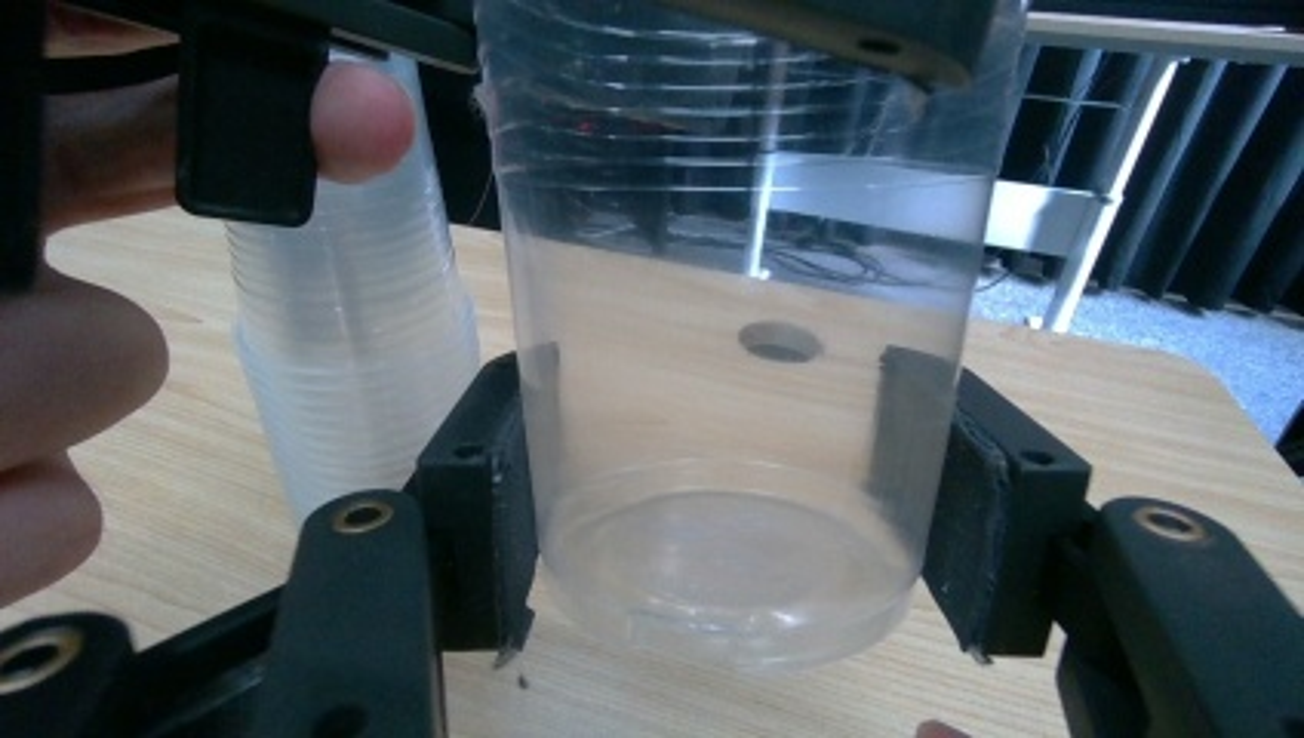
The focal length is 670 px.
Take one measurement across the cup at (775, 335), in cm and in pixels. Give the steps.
Actual size ≈ 5.1 cm
Endpoints: (518, 335), (964, 335)
Size in pixels = 964 - 518 = 446 px
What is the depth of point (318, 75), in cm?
9.9
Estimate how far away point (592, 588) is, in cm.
8.3
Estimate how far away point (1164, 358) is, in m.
0.405
